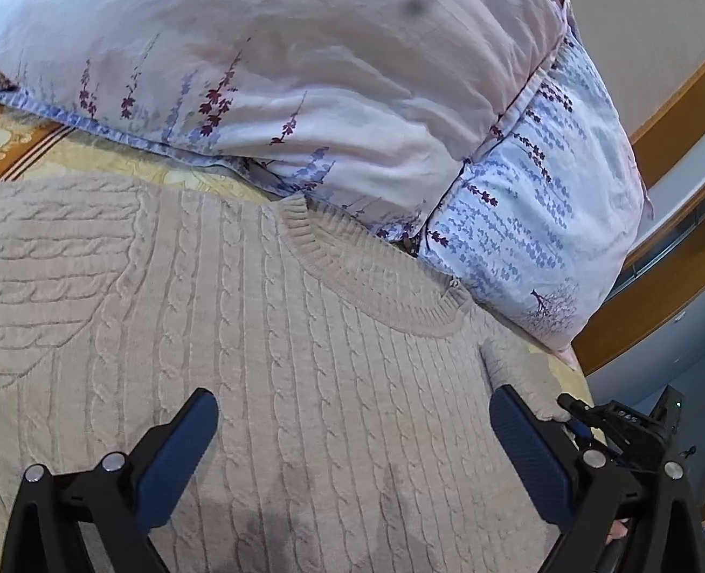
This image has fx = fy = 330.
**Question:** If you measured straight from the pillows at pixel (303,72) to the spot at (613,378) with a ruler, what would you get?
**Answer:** 87 inches

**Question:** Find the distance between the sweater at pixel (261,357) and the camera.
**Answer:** Depth: 7 inches.

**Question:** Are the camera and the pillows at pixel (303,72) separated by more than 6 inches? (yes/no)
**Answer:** yes

